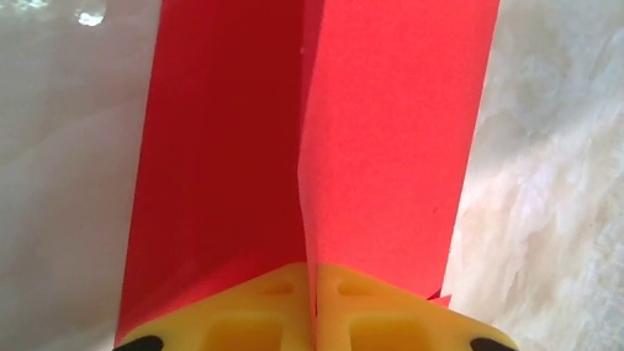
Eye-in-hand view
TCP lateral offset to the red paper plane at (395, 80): 2.0 centimetres to the right
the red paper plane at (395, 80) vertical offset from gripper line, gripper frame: 2.3 centimetres up
